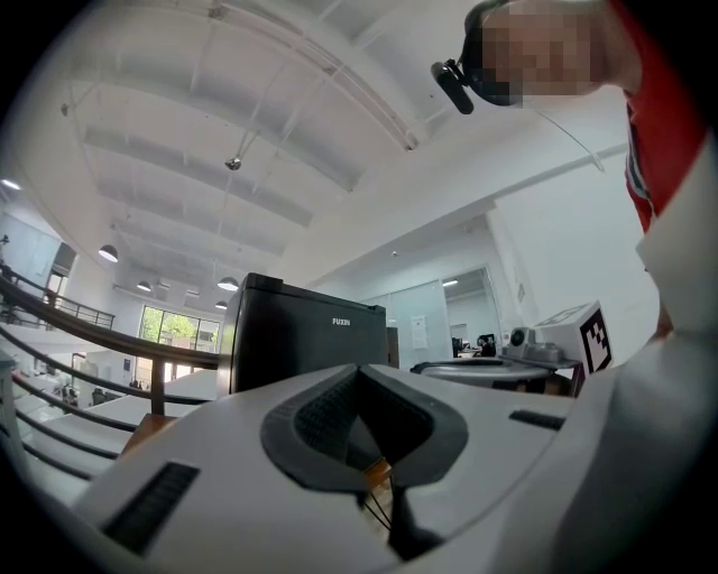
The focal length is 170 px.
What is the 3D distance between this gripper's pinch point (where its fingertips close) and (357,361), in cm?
32.0

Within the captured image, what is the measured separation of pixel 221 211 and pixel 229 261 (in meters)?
2.012

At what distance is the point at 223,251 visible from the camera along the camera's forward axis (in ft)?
12.944

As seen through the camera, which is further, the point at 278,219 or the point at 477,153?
the point at 278,219

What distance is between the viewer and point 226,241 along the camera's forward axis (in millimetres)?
3606

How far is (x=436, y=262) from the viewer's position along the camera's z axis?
10.691 feet

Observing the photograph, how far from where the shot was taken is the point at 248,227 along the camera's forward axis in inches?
134.38

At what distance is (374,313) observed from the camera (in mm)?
478

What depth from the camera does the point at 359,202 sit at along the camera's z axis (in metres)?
2.432

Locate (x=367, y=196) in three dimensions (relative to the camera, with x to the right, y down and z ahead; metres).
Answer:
(0.129, -1.290, 2.318)

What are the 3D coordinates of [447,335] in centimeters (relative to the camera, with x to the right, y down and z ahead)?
(160.0, 93.3, 279.1)

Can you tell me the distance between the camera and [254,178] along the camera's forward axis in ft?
7.914

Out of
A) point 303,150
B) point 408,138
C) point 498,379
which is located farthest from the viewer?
point 303,150

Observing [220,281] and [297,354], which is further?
[220,281]

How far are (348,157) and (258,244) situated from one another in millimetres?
3216

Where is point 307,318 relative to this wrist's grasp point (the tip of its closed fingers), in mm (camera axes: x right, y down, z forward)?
(-110, 16, 219)

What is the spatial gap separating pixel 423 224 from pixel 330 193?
6.857 feet

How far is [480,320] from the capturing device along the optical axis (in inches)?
143.54

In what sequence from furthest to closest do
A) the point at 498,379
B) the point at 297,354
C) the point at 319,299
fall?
the point at 319,299
the point at 297,354
the point at 498,379

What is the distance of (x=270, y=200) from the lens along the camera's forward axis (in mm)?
2954

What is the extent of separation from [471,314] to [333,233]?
3.854 m

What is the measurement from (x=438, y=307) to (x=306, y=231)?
3174mm

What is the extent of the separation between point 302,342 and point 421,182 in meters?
2.034

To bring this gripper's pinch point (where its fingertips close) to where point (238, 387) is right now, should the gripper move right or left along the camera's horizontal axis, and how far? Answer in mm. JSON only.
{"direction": "left", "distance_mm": 202}

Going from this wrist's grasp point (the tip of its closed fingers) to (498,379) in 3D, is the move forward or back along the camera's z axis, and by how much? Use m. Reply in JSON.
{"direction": "back", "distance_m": 0.021}

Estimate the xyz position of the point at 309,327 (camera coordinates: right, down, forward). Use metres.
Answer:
(-0.099, 0.087, 0.326)

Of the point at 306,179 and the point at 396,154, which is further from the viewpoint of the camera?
the point at 306,179
